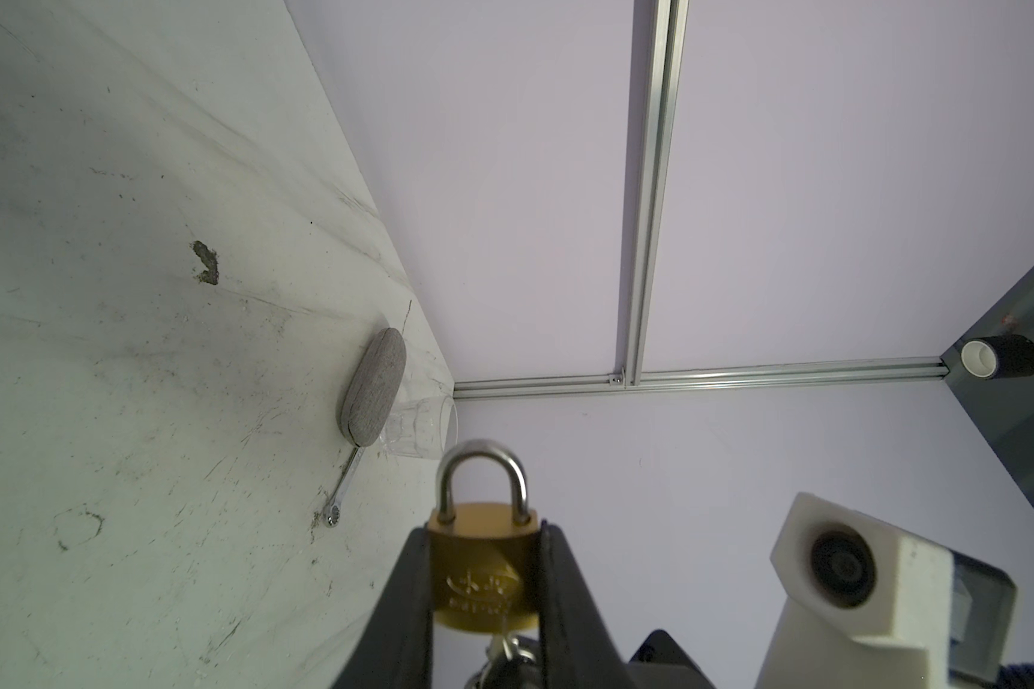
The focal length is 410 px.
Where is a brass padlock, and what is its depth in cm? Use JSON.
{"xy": [483, 535], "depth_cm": 8.5}
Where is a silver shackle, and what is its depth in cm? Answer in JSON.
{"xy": [479, 447], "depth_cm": 9.8}
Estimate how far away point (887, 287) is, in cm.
64.9
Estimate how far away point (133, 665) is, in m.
0.239
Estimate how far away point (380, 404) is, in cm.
48.5
